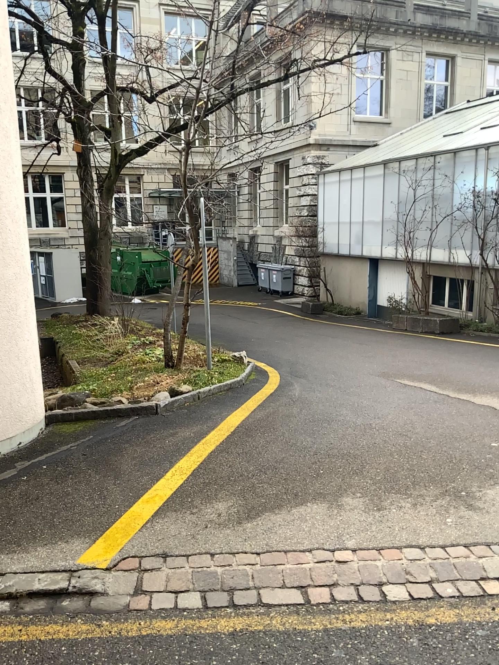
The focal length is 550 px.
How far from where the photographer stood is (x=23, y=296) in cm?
423

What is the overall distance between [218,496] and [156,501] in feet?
1.21

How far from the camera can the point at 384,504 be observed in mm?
3207

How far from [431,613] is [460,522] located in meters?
0.77

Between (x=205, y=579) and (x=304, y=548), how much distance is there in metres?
0.53

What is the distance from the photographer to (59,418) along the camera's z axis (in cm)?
481

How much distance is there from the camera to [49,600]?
2.39 meters

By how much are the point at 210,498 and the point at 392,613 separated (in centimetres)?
127

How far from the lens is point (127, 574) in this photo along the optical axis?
2.54 meters

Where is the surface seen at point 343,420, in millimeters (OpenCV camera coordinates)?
(839, 848, 4898)

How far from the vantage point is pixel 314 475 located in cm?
364

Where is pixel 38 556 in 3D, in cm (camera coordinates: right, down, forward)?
(-101, 111, 266)

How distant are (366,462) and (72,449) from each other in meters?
2.12

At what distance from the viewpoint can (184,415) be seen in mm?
4953

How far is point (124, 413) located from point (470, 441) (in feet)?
9.62

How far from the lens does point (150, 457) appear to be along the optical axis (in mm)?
3914

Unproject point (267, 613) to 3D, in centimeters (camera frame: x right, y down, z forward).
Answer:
(8, 120, 231)

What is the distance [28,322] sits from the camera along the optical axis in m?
4.27
